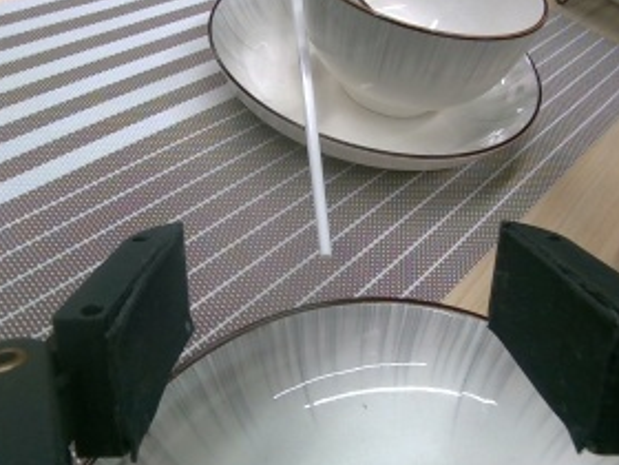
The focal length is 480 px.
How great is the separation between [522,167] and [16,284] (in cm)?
25.1

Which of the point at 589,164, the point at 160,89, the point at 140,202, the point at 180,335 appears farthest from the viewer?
the point at 589,164

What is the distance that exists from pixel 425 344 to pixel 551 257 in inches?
3.00

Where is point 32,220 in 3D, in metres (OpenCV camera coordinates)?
(-0.114, -0.005, 0.192)

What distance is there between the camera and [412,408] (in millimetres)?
155

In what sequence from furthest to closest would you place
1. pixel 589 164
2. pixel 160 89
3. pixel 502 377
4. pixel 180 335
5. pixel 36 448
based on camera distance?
1. pixel 589 164
2. pixel 160 89
3. pixel 502 377
4. pixel 180 335
5. pixel 36 448

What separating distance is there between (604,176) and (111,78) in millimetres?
280

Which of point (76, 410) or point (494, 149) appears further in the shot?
point (494, 149)

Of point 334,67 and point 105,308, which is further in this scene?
point 334,67

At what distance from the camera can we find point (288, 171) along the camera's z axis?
23.4 cm

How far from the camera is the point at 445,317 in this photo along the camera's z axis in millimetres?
153

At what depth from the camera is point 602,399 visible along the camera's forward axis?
0.071 metres

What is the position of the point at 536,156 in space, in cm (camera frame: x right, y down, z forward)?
(12.8, -4.3, 27.5)

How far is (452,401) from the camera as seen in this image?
0.514 ft

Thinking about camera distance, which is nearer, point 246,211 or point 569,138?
point 246,211

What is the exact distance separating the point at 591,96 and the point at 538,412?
0.256 meters

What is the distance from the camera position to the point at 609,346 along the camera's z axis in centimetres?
6.9

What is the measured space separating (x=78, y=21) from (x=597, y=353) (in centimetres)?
31.3

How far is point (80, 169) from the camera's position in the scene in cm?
21.3

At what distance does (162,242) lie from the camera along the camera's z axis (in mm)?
88

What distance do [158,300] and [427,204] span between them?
178 mm

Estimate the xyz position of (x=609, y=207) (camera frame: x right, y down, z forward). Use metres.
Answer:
(0.159, -0.014, 0.259)

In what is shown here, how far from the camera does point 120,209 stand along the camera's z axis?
0.667 ft
